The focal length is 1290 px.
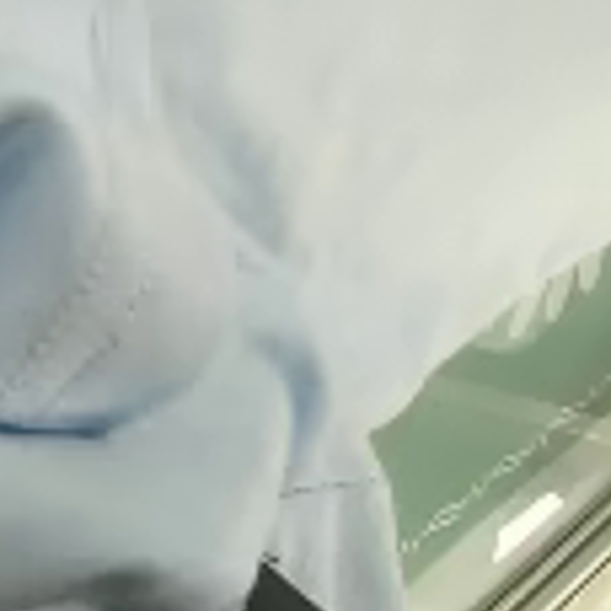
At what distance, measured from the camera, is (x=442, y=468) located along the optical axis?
1.271 ft

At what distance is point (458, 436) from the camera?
0.39m

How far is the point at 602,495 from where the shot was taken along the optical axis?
514 mm

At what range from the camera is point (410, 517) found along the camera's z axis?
384 mm

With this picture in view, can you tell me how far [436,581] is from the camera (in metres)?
0.42

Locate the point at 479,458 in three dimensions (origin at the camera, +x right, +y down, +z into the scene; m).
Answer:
(0.055, 0.048, 0.405)

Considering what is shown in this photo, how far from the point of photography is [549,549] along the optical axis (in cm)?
49.4

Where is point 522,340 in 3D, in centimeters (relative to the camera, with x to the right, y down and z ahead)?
(6.5, 1.1, 39.2)

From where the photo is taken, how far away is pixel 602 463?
19.61 inches

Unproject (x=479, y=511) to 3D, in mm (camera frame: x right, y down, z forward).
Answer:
(57, 68, 424)

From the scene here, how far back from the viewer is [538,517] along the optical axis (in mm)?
469

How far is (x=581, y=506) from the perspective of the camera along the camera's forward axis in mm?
502
